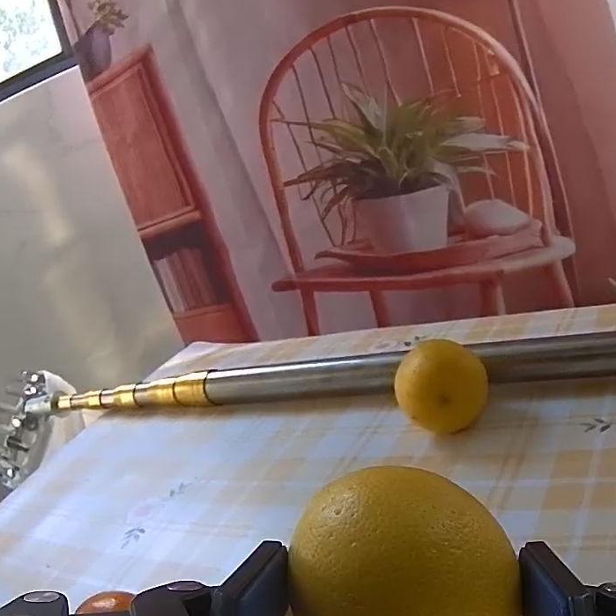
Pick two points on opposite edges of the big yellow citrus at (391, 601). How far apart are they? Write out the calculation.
Real span ≈ 4.4 cm
Endpoints: (291, 605), (519, 597)
Apparent span = √((519 − 291)² + (605 − 597)²) = 228 px
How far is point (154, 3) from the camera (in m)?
0.810
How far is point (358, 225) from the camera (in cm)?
89.7
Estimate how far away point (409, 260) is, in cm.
89.2
